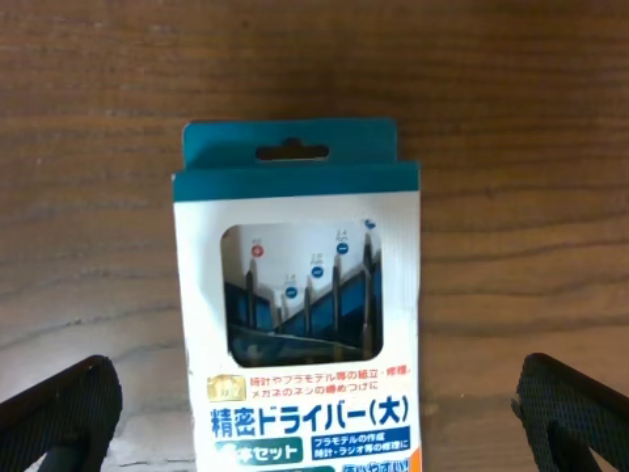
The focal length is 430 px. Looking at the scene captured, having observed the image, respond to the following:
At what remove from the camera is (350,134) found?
0.15 m

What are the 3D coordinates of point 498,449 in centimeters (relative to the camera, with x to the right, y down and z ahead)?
(7.3, 8.5, 16.9)

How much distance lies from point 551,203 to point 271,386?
12.1 cm

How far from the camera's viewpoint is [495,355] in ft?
0.54

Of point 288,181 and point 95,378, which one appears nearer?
point 95,378

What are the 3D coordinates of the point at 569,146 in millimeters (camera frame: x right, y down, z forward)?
(95, -34, 158)

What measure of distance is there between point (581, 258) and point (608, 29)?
0.279ft

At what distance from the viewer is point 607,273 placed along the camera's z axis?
16.5cm

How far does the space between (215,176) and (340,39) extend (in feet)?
0.22

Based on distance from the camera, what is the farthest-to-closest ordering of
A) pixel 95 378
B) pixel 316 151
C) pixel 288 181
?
pixel 316 151 → pixel 288 181 → pixel 95 378

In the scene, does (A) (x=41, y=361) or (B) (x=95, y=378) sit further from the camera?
(A) (x=41, y=361)

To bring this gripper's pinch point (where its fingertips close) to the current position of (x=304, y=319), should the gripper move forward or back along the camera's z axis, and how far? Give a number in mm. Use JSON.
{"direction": "forward", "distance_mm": 43}

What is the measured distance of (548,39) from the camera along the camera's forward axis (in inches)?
6.04

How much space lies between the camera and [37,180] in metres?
0.14

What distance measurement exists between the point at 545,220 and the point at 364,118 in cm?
7.9

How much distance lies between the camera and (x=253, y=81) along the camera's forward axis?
14.5 centimetres

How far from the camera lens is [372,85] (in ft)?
0.49

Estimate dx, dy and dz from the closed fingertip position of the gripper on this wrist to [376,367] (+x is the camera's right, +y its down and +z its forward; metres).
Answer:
(0.021, 0.007, 0.040)

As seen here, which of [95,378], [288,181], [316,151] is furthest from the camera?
[316,151]

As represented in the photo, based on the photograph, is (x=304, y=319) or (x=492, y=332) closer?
(x=304, y=319)

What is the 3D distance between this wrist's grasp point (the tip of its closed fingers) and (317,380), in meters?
0.04

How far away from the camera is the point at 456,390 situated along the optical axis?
0.540 feet

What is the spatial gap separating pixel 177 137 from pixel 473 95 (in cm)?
10.6

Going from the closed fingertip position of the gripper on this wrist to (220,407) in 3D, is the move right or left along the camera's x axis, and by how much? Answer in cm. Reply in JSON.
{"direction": "left", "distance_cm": 2.8}

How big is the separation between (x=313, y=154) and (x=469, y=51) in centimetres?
6.7

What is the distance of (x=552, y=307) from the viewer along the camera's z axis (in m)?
0.17

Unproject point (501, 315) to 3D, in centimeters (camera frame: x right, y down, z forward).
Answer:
(7.1, 3.0, 16.3)
